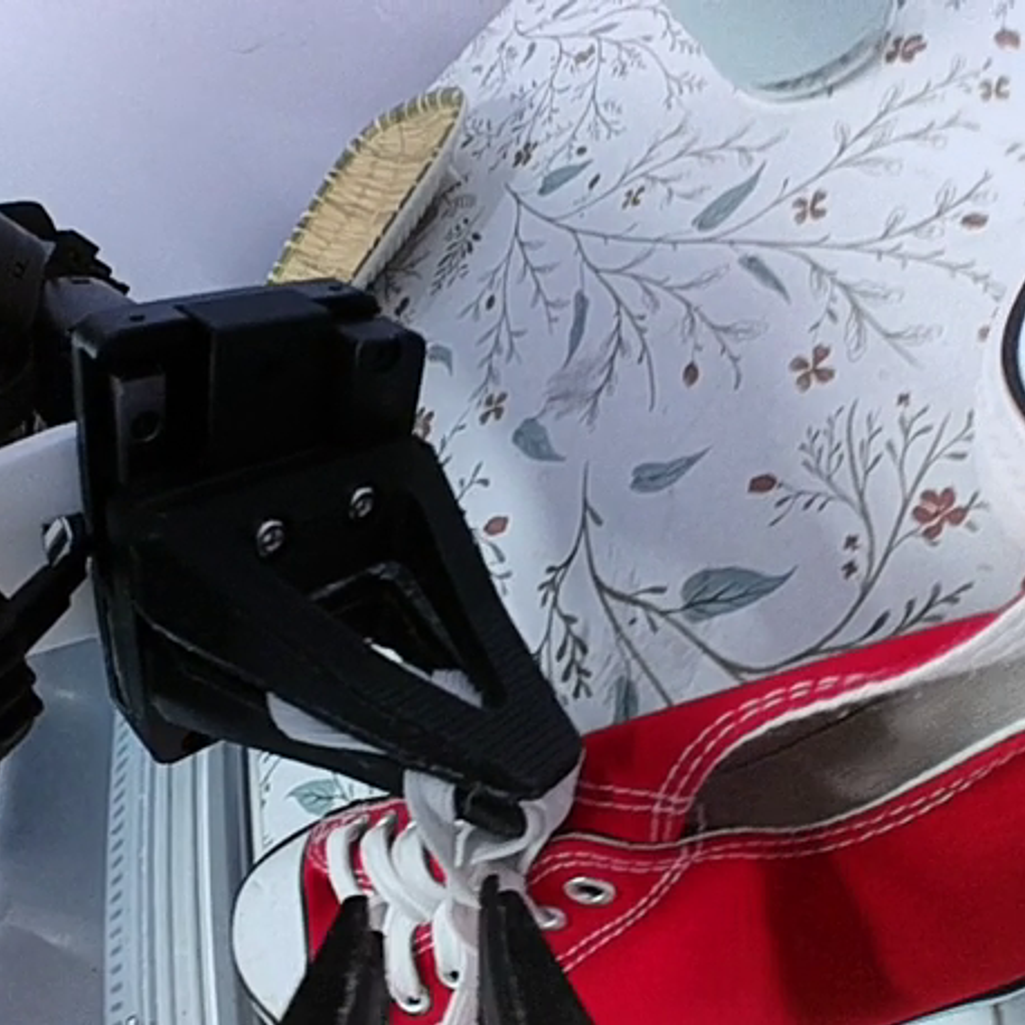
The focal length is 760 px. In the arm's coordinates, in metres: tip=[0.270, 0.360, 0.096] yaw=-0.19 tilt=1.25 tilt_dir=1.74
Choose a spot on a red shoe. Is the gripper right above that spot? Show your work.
Red shoe: pixel (856, 844)
Going straight down, the gripper lands at: (634, 934)
Gap right in the picture ≈ 0.044 m
Gap up in the picture ≈ 0.005 m
Picture right, in the arm's axes = (cos(yaw), sin(yaw)) = (cos(-0.19), sin(-0.19)) = (0.982, -0.189)
Picture up, in the arm's axes = (-sin(yaw), cos(yaw)) = (0.189, 0.982)
Move = gap right × picture right + gap up × picture up = 0.044 × (0.982, -0.189) + 0.005 × (0.189, 0.982) = (0.044, -0.003) m
Goal = tip + move = (0.270, 0.360) + (0.044, -0.003) = (0.314, 0.357) m
Length of the move = √(0.044² + (-0.003)²) = 0.044 m
Lined up (within 0.02 m)? 0.044 ≥ 0.02, so no
